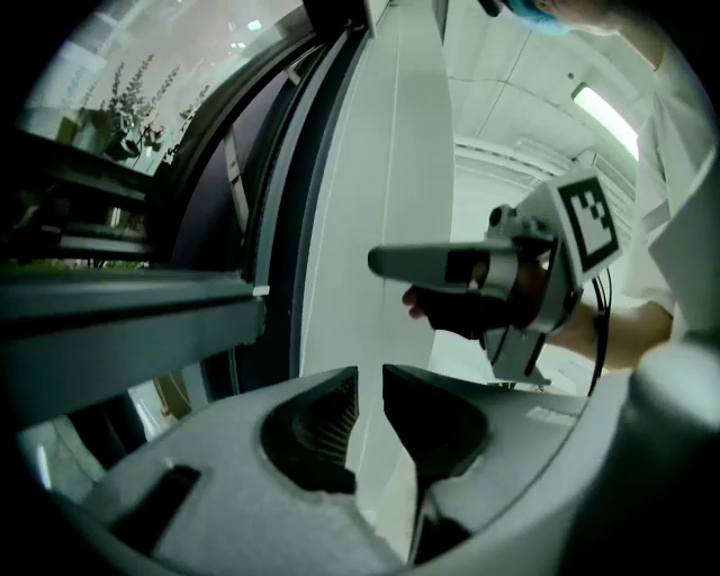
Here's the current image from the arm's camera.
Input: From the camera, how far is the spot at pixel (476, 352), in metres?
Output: 1.545
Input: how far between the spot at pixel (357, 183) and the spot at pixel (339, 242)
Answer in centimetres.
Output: 10.7
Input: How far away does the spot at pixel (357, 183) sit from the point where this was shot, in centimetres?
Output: 26.3
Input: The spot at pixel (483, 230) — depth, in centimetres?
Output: 153.4
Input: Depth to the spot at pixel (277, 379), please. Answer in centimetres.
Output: 26.7
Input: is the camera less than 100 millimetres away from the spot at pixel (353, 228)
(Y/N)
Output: N
